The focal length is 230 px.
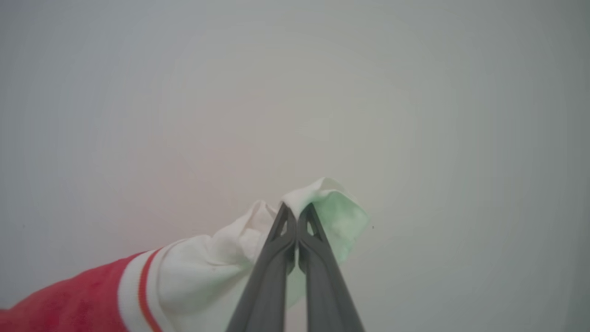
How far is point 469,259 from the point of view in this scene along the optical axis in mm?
302

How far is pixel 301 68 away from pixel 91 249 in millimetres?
451

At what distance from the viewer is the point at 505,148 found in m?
0.303

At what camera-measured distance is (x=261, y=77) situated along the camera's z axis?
355 mm

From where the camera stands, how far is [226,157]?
357 mm

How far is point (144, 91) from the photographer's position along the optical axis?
1.232 feet

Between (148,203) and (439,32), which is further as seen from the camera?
(148,203)

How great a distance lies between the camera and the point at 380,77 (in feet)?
1.072

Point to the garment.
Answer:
(198, 271)

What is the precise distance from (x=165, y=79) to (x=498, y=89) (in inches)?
19.62

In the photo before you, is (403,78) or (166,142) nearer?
(403,78)

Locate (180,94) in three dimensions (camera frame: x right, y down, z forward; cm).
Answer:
(-18.4, -11.4, 36.9)

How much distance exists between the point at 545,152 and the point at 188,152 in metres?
0.514

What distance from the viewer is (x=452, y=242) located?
306 millimetres

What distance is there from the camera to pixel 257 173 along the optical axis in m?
0.355

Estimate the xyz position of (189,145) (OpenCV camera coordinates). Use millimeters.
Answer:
(-168, -32, 363)

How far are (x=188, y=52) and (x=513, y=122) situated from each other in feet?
1.621
